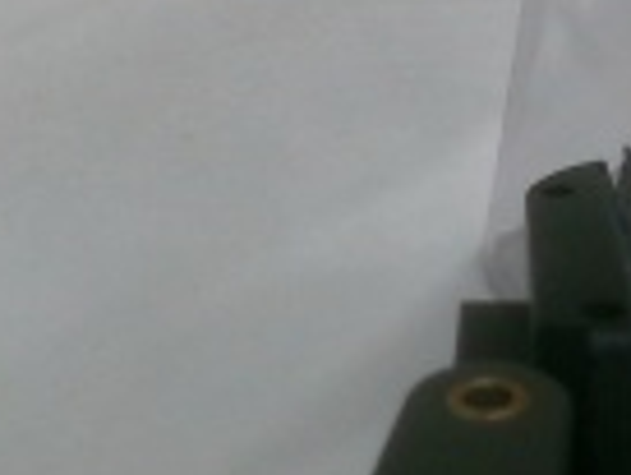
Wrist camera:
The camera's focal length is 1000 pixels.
Input: Give the depth of the spot at pixel (117,315) relative to the camera.
A) 7.5 cm
B) 15.6 cm
Output: B
Input: Guess how far the spot at pixel (145,145) is from the lens.
A) 8.7 cm
B) 17.0 cm
Output: B
Input: Depth to the spot at pixel (421,108), please.
A) 24.0 cm
B) 17.1 cm
Output: B
Input: Give me the depth of the spot at pixel (200,449).
A) 14.5 cm
B) 8.4 cm
Output: A
Input: What distance separates the spot at pixel (89,255) from the camera?
A) 16.1 cm
B) 23.3 cm
Output: A
